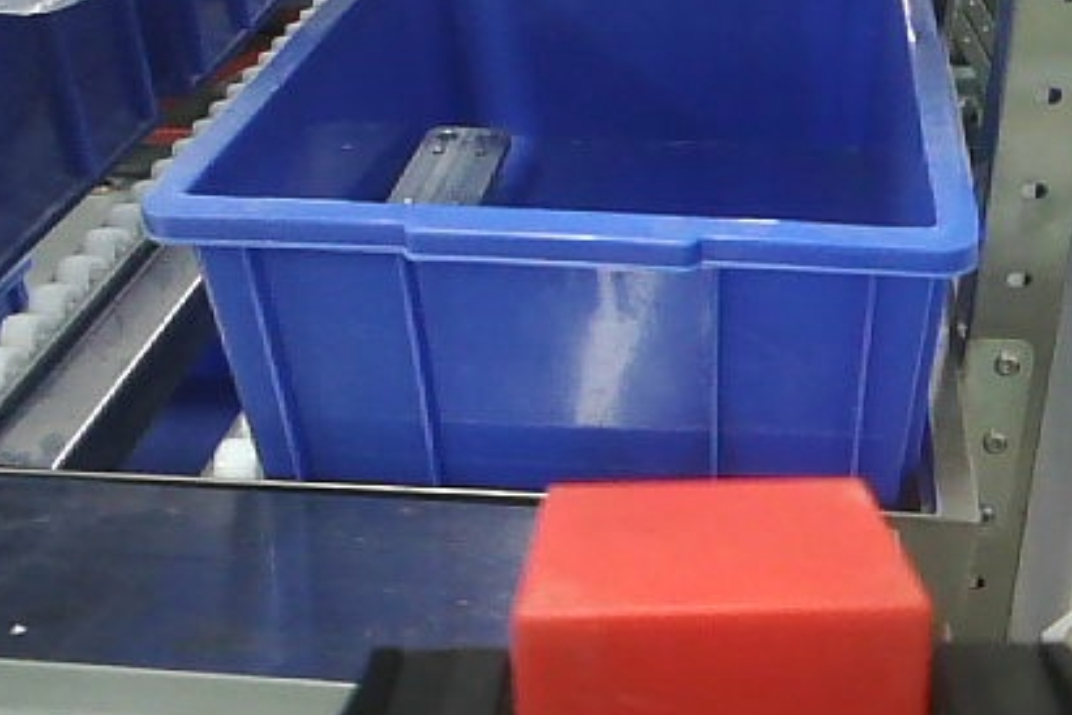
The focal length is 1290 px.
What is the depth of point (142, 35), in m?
0.930
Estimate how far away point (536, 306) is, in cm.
55.2
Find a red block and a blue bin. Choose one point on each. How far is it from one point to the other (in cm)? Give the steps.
Red block: at (726, 635), depth ≈ 9.8 cm
Blue bin: at (702, 270), depth ≈ 53.4 cm
Gap across the image ≈ 6.6 cm
Depth gap = 53.4 - 9.8 = 43.6 cm
Total distance = sqrt(gap across the image^2 + depth gap^2) = sqrt(6.6^2 + 43.6^2) = 44.1 cm
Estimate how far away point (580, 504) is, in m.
0.115
